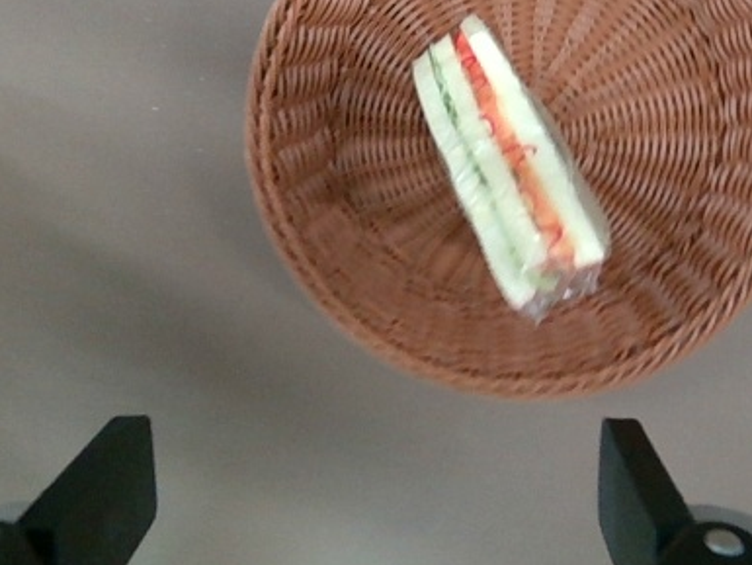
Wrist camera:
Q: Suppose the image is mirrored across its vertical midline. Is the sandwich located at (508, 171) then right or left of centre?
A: Left.
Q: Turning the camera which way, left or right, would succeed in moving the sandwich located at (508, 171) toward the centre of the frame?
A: Right.
